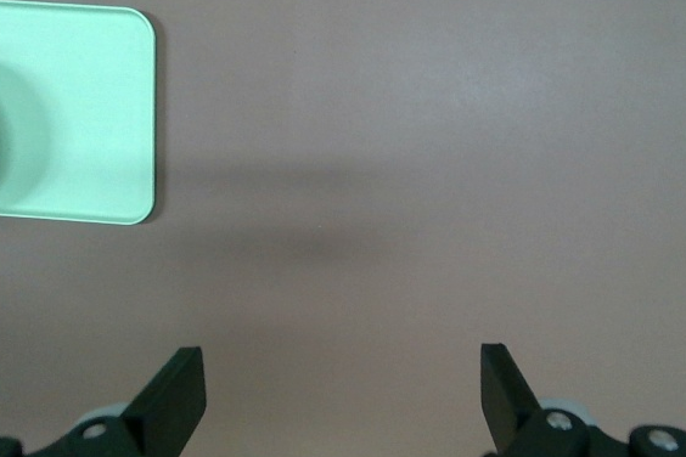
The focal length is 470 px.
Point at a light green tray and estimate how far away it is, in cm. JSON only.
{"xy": [67, 68], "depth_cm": 57.4}
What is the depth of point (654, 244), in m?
0.579
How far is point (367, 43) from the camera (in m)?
0.560
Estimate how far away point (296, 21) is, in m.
0.560
